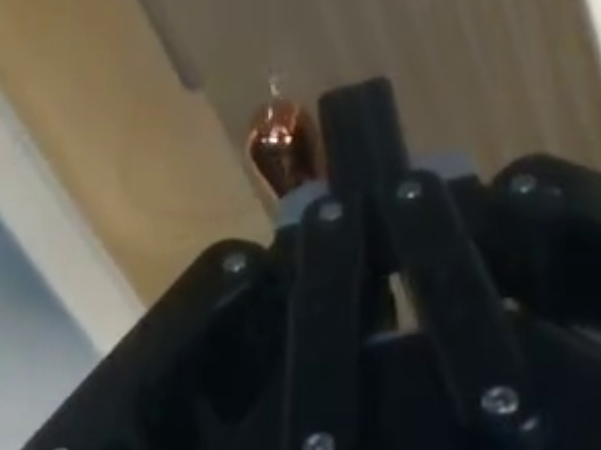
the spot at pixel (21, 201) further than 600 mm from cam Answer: No
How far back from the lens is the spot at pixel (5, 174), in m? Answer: Somewhere near 0.35 m.
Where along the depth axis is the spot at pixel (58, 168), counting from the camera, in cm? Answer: It's about 36 cm away.
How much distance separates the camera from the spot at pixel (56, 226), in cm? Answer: Roughly 36 cm.
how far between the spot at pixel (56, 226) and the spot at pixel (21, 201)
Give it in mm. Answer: Roughly 13 mm in a straight line.
